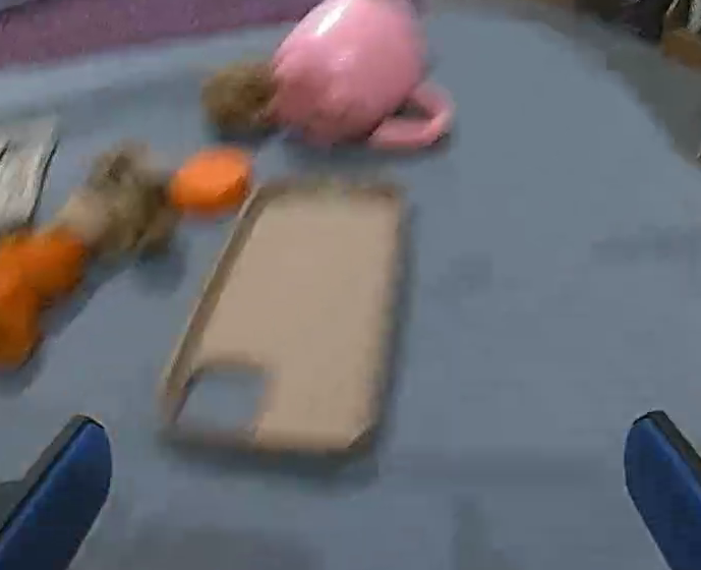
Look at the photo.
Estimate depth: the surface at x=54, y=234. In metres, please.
About 0.260 m
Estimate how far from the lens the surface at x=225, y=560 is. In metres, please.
About 0.171 m
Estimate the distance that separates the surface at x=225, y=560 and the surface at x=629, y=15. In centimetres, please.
About 229.6 cm
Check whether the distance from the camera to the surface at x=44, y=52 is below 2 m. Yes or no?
Yes
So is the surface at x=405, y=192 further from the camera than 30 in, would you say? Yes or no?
No
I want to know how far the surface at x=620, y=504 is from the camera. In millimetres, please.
About 175 mm
